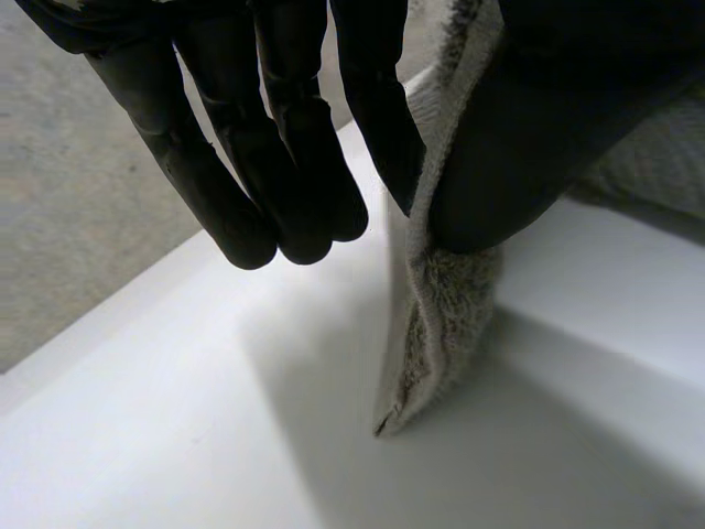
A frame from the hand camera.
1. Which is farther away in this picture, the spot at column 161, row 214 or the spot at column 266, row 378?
The spot at column 161, row 214.
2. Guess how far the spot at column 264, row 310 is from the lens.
Approx. 0.335 meters.
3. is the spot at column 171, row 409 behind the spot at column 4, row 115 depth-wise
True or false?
False.
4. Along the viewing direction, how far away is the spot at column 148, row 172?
Approx. 0.496 meters.
